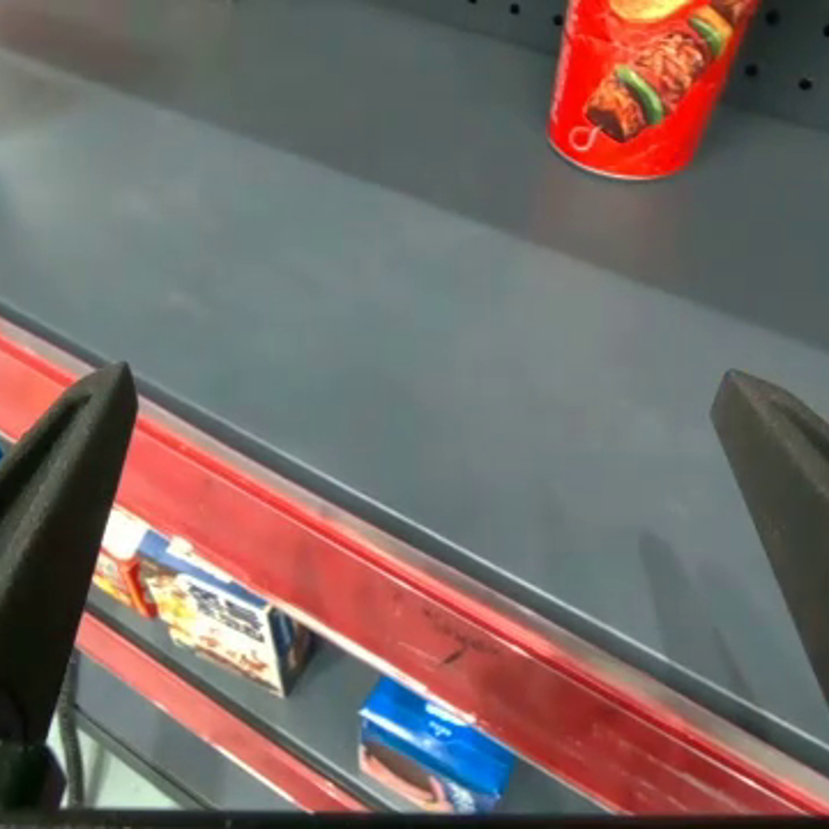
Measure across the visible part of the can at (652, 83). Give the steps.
Physical size ≈ 6.2 cm
Edges: (557, 67), (718, 94)
Size in the image = √((718 - 557)² + (94 - 67)²) = 163 px
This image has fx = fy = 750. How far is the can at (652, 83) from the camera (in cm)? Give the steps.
Depth = focal length · physical size / size in the image = 750 · 6.2 / 163 = 28.5 cm
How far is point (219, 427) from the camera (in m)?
0.219
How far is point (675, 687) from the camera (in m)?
0.179
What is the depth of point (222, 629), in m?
0.505
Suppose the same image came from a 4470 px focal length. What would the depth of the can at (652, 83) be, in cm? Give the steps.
Depth = focal length · physical size / size in the image = 4470 · 6.2 / 163 = 170.0 cm
